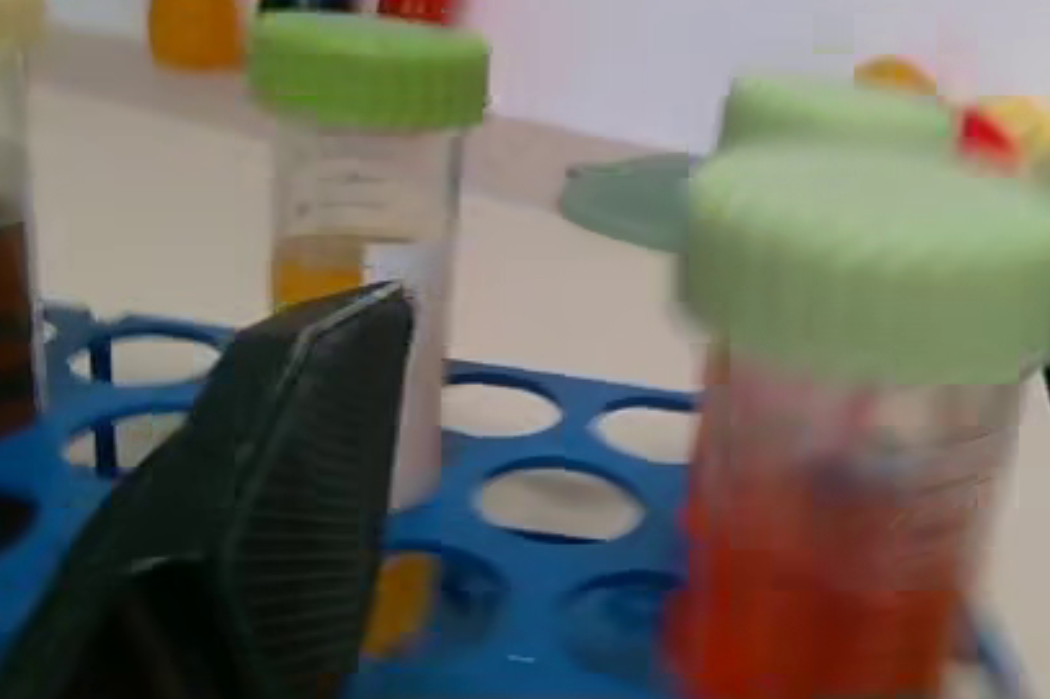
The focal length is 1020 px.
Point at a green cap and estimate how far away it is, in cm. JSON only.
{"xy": [323, 68], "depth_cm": 13.8}
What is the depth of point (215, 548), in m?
0.061
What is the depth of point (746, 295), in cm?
8.7
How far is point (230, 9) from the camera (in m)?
0.723
